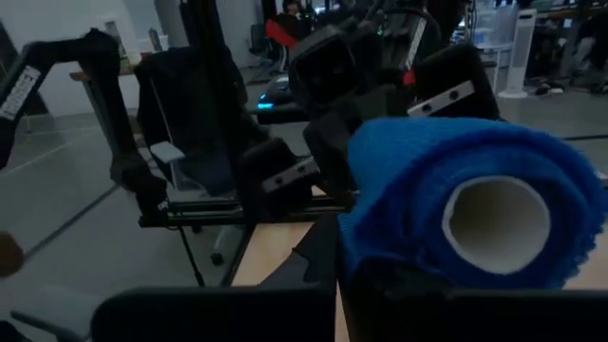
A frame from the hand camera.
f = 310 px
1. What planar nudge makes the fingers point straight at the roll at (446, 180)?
Right by 23 mm, up by 28 mm.
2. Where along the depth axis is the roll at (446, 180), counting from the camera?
Around 72 mm.
